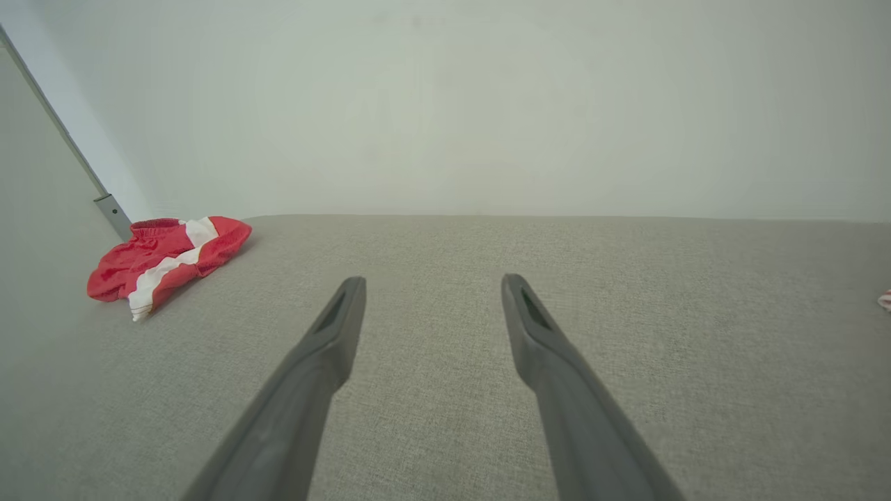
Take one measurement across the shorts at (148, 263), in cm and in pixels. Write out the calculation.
True size: about 18.7 cm
Edges: (97, 299), (218, 216)
Size in the image = sqrt((218 - 97)^2 + (299 - 216)^2) = 147 px
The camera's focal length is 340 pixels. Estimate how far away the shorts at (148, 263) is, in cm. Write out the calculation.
Depth = focal length * true size / size in the image = 340 * 18.7 / 147 = 43.3 cm
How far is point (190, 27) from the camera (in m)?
0.616
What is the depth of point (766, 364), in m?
0.205
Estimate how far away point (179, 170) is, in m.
0.837
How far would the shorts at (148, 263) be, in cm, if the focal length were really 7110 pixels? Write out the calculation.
Depth = focal length * true size / size in the image = 7110 * 18.7 / 147 = 904.5 cm
